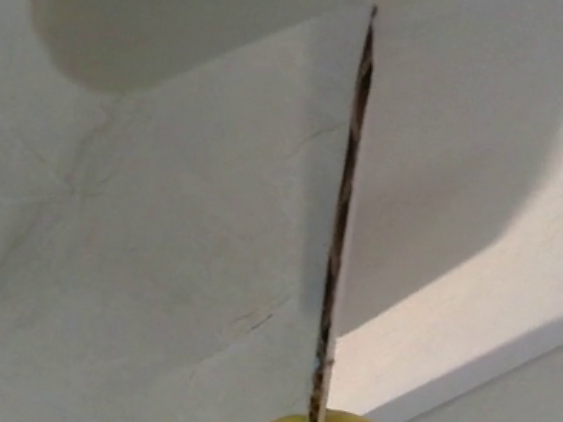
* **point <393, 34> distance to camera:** 21.5 cm
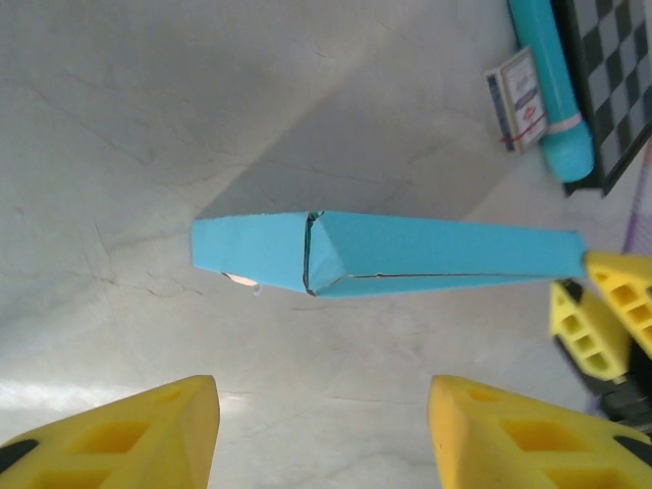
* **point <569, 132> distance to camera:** 41.4 cm
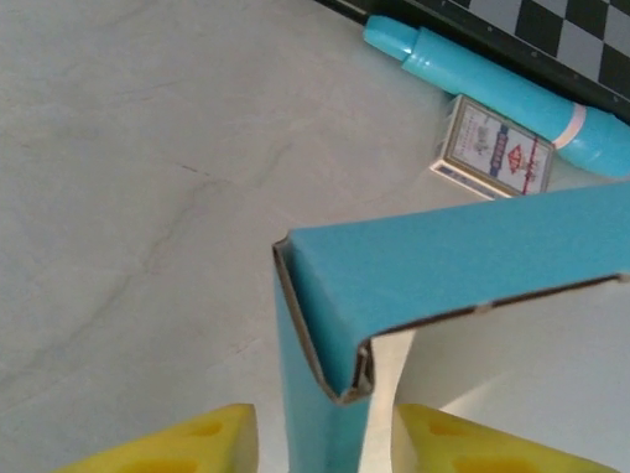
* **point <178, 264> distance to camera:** 28.9 cm
